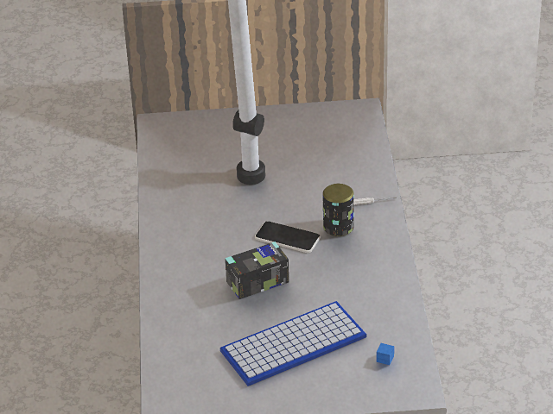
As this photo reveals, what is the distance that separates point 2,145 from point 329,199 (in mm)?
1844

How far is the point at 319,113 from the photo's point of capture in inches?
171.90

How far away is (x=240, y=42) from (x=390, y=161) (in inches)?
22.20

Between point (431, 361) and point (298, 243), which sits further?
point (298, 243)

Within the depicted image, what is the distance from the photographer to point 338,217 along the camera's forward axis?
3.921 m

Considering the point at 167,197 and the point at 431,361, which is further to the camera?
the point at 167,197

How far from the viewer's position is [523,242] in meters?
4.949

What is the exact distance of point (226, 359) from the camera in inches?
143.11

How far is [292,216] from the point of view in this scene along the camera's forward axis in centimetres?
402.9

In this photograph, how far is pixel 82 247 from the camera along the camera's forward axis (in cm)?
499.6

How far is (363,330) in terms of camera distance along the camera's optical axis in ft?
12.070

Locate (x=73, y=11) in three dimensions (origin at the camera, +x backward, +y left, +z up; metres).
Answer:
(-6.065, 0.747, 0.719)

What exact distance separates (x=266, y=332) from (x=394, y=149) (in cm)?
169.9

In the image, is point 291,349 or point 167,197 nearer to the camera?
point 291,349

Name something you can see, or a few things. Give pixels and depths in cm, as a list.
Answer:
- keyboard (292, 342): 365.0 cm
- phone (288, 236): 395.4 cm

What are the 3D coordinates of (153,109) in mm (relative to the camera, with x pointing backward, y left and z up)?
(-4383, 327, 260)

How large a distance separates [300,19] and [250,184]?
18.09 inches

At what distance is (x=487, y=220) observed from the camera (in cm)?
503.8
